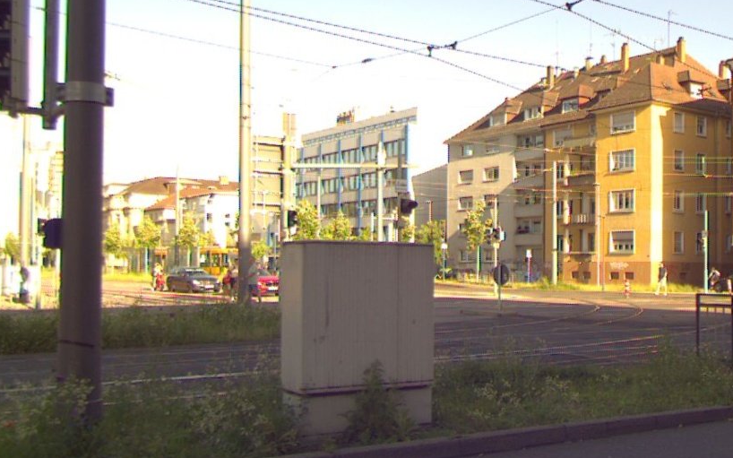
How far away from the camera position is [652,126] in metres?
72.0

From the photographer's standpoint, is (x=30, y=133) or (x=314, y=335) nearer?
(x=314, y=335)

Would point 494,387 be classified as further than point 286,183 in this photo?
No

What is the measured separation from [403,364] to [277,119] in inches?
1110

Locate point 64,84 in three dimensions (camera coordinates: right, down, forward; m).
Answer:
(-1.98, -0.91, 5.99)

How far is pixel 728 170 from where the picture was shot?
65.4m

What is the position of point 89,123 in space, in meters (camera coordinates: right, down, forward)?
(-1.82, -0.67, 5.98)

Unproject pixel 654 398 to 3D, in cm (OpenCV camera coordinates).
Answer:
(243, 138, 728)

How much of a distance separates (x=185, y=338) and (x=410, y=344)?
25.1 ft

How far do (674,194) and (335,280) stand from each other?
2846 inches

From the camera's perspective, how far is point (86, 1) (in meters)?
5.94

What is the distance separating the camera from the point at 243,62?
3145 cm

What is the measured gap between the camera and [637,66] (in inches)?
2993

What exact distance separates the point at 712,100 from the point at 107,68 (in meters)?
77.9

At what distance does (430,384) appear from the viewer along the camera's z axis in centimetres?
770

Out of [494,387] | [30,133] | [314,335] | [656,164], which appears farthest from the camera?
[656,164]

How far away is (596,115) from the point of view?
250ft

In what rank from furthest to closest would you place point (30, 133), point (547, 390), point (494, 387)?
point (30, 133)
point (547, 390)
point (494, 387)

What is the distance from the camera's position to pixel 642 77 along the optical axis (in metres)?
73.5

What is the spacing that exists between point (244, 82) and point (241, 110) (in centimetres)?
97

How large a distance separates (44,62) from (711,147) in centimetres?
7760

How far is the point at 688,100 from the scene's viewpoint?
7353 centimetres

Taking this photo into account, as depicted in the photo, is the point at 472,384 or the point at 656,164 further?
the point at 656,164
